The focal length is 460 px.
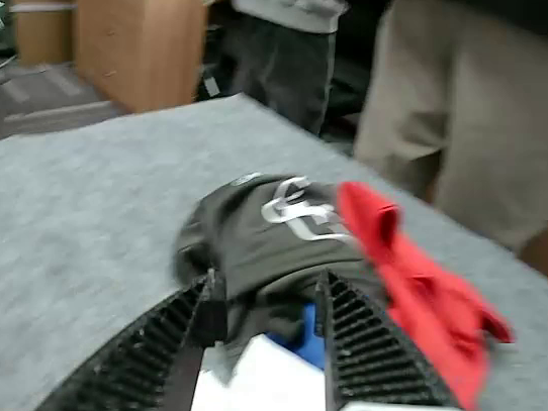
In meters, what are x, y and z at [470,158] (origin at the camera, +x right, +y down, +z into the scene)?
(0.246, -0.059, 0.597)

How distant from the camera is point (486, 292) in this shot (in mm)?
421

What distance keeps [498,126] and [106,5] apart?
1.650 meters

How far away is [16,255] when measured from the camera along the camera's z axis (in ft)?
1.127

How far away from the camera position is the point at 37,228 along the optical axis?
37.1 centimetres

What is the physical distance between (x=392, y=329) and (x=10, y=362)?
26.2 centimetres

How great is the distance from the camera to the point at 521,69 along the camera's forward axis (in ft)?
1.706

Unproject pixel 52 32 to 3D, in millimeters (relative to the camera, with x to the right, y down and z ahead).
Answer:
(-1021, -796, 2072)

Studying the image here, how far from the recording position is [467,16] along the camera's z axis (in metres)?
0.550

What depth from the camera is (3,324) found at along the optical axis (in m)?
0.293

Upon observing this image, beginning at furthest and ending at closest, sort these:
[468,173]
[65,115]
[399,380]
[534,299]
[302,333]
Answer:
[65,115] → [468,173] → [534,299] → [302,333] → [399,380]

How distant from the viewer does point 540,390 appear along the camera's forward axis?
0.339m

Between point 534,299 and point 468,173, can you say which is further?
point 468,173

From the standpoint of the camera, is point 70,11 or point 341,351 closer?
point 341,351

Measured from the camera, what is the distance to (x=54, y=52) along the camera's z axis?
212.1 cm

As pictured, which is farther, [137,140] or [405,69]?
[405,69]

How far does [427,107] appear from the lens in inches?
25.07

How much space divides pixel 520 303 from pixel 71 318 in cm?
36.6

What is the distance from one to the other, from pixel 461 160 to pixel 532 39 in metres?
0.161

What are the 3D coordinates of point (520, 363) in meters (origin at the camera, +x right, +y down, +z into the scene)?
(0.184, 0.118, 0.358)

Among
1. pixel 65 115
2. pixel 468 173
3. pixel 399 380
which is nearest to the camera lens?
pixel 399 380

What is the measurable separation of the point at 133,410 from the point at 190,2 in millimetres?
1777
